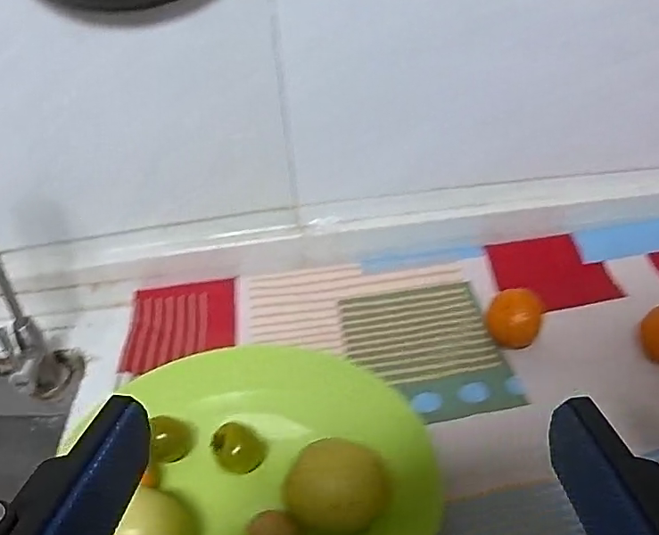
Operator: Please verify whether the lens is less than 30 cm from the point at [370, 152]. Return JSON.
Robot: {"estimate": false}
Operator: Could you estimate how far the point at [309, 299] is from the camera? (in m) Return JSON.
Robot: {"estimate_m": 0.429}
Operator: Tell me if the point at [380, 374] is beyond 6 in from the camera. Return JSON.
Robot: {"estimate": true}
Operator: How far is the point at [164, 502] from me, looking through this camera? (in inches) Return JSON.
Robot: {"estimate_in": 9.5}
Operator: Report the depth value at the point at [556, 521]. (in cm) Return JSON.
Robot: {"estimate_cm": 24.7}
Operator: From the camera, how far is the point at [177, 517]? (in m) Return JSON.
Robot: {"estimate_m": 0.239}
